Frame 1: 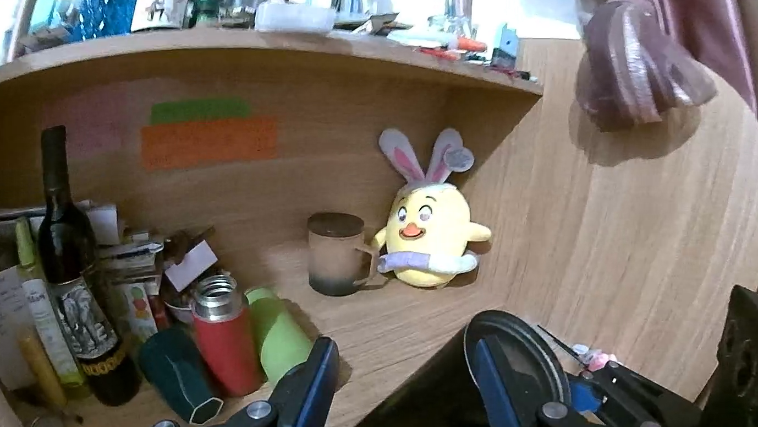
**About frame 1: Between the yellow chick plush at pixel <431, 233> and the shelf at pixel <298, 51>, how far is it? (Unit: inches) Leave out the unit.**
13.9

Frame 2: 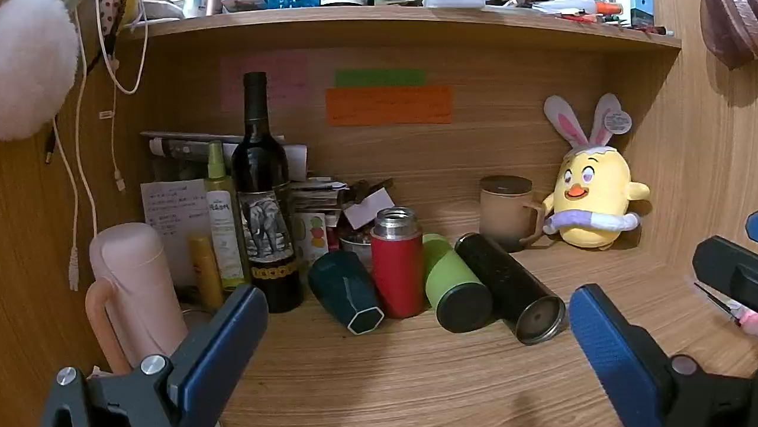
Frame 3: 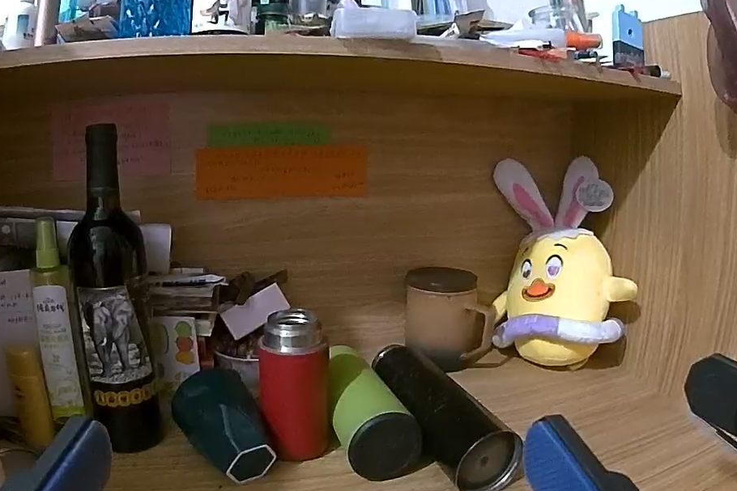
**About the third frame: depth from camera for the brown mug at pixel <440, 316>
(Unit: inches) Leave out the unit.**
22.9

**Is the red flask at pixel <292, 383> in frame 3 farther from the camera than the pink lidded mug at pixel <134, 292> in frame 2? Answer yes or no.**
yes

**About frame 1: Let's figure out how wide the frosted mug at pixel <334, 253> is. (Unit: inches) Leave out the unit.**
4.0

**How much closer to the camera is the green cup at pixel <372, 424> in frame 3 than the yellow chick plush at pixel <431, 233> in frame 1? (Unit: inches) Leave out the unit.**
6.3

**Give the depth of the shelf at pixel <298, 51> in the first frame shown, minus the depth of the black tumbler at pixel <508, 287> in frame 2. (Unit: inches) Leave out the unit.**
-5.7

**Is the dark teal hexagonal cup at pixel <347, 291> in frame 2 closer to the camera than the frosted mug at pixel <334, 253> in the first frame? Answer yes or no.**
yes

